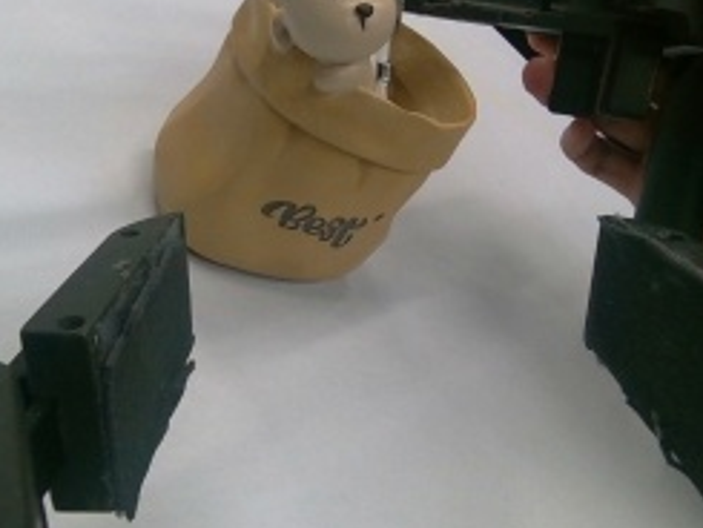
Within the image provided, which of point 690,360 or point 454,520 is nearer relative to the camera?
point 690,360

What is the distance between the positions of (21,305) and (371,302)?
0.119 meters

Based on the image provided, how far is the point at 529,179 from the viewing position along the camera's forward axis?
0.403 m

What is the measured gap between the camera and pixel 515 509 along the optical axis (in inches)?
7.92

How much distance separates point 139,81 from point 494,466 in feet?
0.644

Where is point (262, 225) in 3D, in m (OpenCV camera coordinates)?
(-0.027, -0.012, 0.184)

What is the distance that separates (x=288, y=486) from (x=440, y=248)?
0.149 metres

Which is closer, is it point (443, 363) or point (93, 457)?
point (93, 457)

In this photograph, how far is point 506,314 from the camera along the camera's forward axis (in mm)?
278

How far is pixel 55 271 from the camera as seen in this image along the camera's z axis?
0.166 metres

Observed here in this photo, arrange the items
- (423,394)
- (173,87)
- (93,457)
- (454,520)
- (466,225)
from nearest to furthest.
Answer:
1. (93,457)
2. (454,520)
3. (423,394)
4. (173,87)
5. (466,225)

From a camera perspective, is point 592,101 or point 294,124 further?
point 592,101

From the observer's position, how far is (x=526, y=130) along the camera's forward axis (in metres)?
0.465

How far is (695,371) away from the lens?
82 mm

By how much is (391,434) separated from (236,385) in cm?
5.2

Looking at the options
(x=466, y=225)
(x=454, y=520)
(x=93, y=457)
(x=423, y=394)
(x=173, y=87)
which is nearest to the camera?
(x=93, y=457)

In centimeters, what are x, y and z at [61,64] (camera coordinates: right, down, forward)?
(-10.8, -7.5, 22.5)

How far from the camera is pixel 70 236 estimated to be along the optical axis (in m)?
0.176

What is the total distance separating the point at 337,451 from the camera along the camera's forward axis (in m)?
0.178

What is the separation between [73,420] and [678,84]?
8.81 inches

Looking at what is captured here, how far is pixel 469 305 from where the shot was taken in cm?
26.6

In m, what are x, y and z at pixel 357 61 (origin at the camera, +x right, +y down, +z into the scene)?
(0.001, -0.051, 0.154)

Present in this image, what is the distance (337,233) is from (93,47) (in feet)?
0.447
